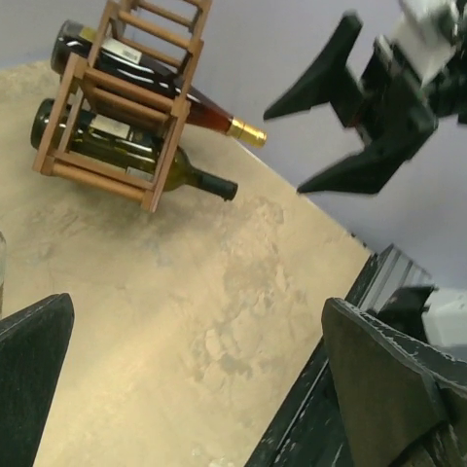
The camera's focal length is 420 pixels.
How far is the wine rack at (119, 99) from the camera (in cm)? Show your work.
Real size ≈ 13.0 cm
Edges: (65, 68), (189, 109)
Size in the image = sqrt((189 - 65)^2 + (109 - 68)^2) = 131 px
Depth = focal length * real size / size in the image = 420 * 13.0 / 131 = 41.7 cm
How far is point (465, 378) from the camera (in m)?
0.076
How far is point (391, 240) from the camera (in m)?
0.840
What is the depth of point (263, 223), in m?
0.743
